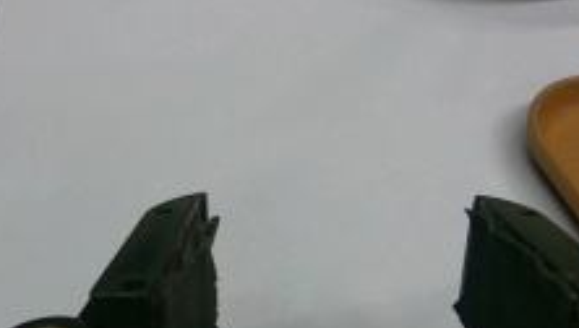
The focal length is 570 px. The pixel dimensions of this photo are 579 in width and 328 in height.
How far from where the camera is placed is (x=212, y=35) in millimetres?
278

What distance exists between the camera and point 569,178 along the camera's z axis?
195 mm

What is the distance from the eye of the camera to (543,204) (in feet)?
0.667

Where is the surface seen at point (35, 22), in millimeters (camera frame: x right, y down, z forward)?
(-126, -69, 286)

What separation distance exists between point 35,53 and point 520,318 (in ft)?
0.822

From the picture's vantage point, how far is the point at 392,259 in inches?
7.34

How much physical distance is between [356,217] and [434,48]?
11.1 cm

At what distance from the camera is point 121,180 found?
0.211m

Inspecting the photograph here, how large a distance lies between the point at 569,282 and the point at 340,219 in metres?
0.124

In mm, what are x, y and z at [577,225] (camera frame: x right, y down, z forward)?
(101, 22, 197)

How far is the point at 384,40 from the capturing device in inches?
10.83

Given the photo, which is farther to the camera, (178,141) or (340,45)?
(340,45)

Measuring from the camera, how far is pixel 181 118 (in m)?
0.236

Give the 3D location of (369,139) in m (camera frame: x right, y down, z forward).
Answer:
(0.031, -0.009, 0.227)

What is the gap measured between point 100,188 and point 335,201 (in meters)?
0.086

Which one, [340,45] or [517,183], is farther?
[340,45]

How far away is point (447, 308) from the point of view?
0.173 meters

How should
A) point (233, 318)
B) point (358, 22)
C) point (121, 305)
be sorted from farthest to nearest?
1. point (358, 22)
2. point (233, 318)
3. point (121, 305)

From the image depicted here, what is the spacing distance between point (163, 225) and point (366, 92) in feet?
0.557

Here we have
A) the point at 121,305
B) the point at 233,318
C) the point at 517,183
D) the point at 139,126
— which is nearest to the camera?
the point at 121,305

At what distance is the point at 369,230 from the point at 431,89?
0.276 ft

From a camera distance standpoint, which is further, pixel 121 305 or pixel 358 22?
pixel 358 22

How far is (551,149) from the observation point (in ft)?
0.714
